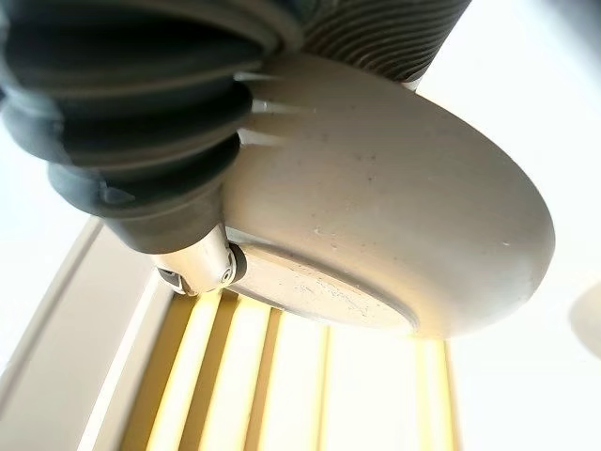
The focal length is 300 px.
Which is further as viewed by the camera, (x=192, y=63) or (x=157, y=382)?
(x=157, y=382)

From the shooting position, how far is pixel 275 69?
0.07 meters

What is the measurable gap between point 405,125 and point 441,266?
50 mm

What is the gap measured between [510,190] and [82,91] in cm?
10.6

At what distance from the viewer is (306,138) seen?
0.275ft

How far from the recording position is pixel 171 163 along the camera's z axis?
69mm

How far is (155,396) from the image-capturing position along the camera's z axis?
0.88 metres

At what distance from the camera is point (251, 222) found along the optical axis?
0.10 meters

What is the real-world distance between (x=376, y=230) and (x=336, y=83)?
0.148 ft

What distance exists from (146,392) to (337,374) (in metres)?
0.57

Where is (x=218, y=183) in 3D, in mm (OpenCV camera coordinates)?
(-19, -15, 81)

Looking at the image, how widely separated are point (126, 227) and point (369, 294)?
0.287ft

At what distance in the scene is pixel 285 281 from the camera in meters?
0.14

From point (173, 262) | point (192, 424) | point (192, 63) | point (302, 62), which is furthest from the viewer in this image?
point (192, 424)

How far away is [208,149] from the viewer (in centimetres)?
7.2

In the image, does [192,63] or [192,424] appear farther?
[192,424]

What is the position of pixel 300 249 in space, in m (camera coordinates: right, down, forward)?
(0.005, 0.003, 0.107)

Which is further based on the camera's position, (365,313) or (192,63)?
(365,313)

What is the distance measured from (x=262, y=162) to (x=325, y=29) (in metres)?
0.04

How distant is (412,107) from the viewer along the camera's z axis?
0.07 meters

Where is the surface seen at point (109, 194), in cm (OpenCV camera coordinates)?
(-4.1, -1.1, 6.9)

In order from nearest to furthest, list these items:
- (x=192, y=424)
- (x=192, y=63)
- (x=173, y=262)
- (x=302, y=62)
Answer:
(x=192, y=63) < (x=302, y=62) < (x=173, y=262) < (x=192, y=424)

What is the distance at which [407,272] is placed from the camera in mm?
105
